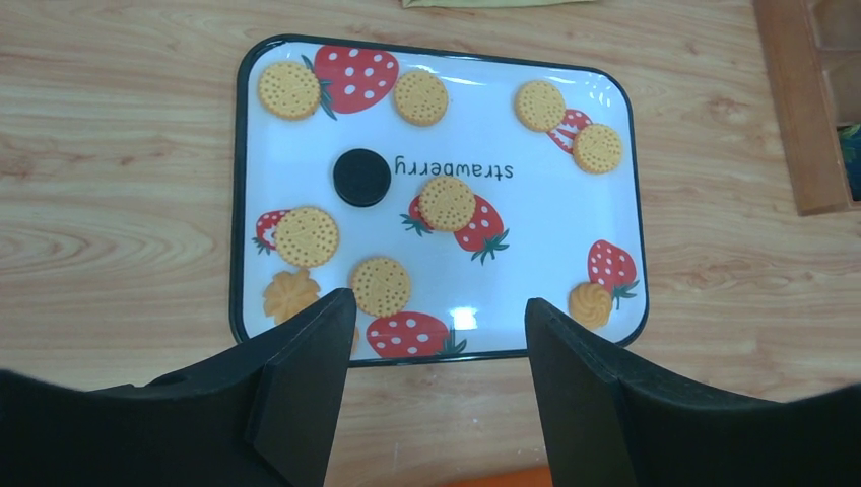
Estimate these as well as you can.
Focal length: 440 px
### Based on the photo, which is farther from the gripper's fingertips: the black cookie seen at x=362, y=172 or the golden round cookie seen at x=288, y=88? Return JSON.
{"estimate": "golden round cookie"}

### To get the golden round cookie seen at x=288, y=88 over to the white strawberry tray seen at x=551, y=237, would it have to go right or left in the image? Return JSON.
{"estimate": "right"}

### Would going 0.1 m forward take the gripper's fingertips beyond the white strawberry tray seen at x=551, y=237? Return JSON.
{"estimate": false}

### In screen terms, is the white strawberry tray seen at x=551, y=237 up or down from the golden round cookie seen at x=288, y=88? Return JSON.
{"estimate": "down"}

